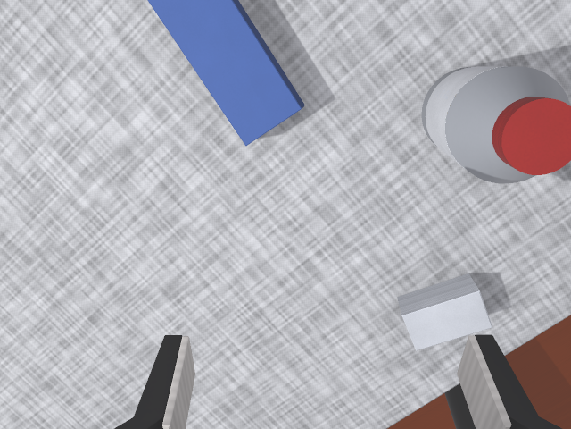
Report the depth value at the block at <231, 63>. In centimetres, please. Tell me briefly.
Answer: Estimated at 28.2 centimeters.
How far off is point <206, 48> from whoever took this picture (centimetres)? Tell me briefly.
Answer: 28.1 centimeters from the camera.
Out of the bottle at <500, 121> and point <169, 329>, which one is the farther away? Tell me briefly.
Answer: Point <169, 329> is further away.
